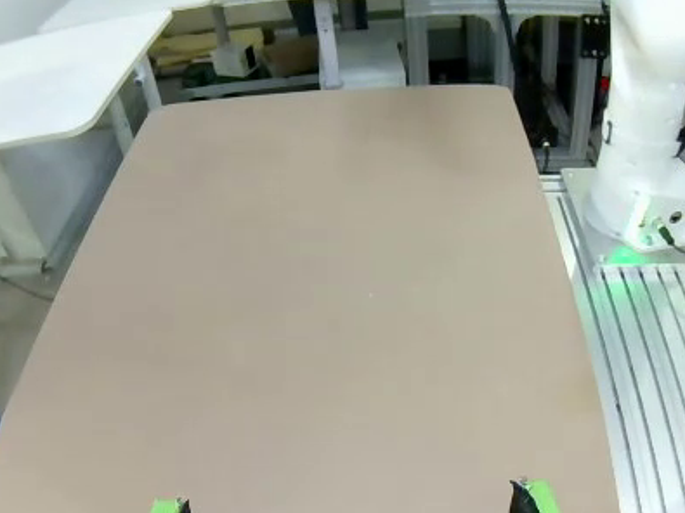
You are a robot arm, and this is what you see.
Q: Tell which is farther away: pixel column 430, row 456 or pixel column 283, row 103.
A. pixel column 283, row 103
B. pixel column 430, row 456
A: A
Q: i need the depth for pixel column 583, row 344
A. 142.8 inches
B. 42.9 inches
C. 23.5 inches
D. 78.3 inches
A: C
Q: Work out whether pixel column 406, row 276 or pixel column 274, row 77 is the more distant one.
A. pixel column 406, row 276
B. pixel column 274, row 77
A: B
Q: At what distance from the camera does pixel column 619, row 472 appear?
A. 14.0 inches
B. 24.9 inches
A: B
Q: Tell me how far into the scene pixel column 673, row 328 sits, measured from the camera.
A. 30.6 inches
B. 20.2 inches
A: A
